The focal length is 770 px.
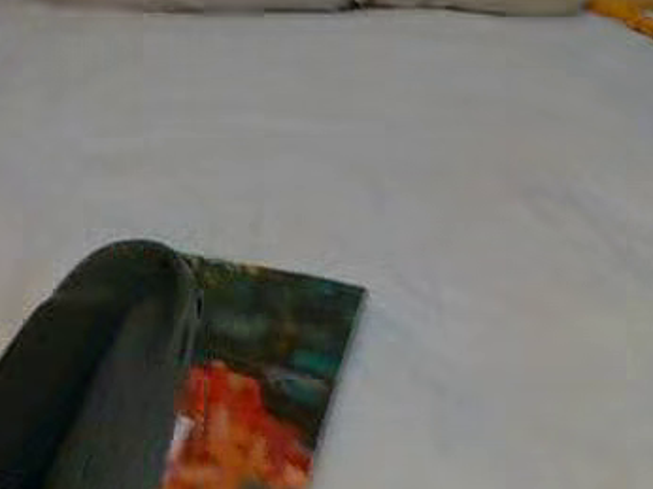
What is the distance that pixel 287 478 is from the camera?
1.022 ft

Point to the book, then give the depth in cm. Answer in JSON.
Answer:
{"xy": [246, 437], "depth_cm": 32.8}

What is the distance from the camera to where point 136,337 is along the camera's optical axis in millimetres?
80

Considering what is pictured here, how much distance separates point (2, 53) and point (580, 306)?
70.6cm

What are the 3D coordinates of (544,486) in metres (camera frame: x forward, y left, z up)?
(0.321, -0.093, -0.103)

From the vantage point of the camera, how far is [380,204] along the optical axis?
549 mm

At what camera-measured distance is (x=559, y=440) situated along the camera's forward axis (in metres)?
0.344

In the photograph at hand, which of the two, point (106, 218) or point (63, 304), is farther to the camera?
point (106, 218)

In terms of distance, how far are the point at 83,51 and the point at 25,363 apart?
869mm

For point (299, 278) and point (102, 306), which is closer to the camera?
point (102, 306)

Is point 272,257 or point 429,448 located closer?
point 429,448

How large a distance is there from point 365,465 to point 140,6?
86.2cm

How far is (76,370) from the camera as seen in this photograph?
6.9 cm

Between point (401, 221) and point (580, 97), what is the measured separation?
36.8 centimetres

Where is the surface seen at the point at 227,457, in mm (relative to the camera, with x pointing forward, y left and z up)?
(317, 40, -87)

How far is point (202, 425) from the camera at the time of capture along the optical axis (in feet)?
1.088

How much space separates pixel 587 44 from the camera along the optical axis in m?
0.967

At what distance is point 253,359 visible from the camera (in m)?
0.373
